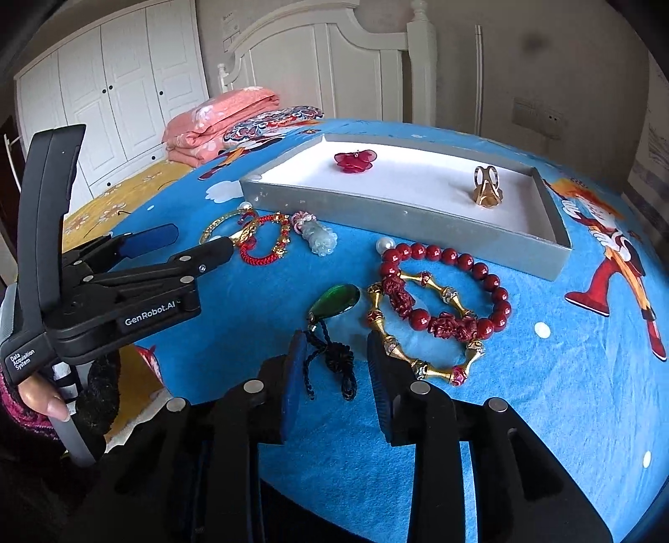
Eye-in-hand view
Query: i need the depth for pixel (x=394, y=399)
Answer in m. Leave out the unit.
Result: 0.073
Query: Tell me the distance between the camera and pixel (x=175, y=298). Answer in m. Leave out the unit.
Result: 0.107
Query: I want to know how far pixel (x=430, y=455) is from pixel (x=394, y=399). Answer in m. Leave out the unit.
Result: 0.025
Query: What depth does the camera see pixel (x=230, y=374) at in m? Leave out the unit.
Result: 0.127
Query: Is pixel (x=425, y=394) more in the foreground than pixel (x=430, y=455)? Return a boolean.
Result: False
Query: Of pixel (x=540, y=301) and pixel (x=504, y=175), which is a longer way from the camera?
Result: pixel (x=504, y=175)
